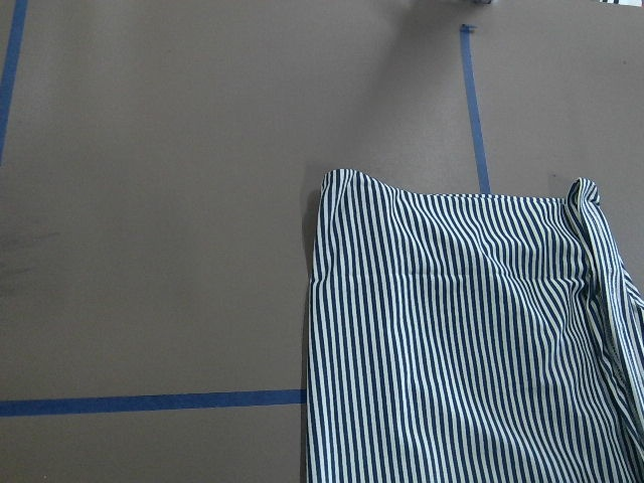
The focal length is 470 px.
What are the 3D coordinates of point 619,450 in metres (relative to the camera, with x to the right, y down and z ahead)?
(0.230, 0.160, 0.360)

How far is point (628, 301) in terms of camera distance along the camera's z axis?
39.9 centimetres

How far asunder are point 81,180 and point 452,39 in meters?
0.361

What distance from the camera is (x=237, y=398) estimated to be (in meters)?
0.333

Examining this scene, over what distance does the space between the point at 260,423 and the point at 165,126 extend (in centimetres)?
24.3

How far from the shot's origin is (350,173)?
385 millimetres

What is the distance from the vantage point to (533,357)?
370mm

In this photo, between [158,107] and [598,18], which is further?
[598,18]

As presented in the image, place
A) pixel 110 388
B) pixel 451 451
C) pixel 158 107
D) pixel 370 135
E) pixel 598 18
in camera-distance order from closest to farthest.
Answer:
pixel 110 388
pixel 451 451
pixel 158 107
pixel 370 135
pixel 598 18

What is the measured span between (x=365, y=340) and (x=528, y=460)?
150 millimetres

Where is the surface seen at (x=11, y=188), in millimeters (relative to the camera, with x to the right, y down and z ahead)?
(-230, -41, 346)

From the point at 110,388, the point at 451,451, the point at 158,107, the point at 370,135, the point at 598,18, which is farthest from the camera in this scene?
the point at 598,18

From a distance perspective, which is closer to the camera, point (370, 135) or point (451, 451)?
point (451, 451)

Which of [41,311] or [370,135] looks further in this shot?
[370,135]

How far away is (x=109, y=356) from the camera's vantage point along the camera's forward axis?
326 mm

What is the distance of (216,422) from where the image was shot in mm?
327

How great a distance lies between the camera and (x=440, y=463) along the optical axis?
34.1cm

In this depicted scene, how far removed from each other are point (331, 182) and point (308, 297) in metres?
0.095

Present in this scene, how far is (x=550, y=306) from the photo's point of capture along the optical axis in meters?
0.388

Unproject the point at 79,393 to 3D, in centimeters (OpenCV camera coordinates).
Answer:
(-16.4, 10.1, 31.6)

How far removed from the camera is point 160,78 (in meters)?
0.392

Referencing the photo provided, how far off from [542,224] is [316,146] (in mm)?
210

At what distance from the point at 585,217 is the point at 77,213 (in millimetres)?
421
